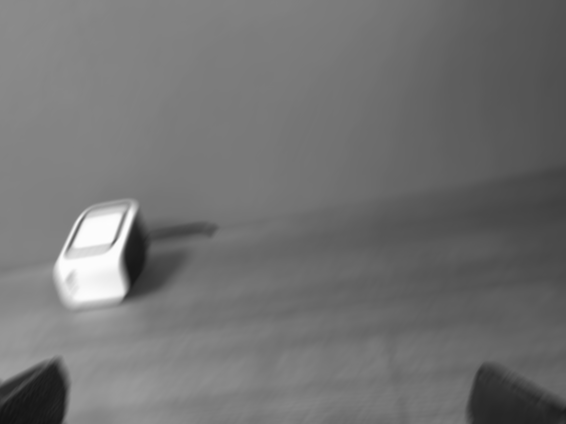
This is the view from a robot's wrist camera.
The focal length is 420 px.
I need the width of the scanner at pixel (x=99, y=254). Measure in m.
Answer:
0.110 meters
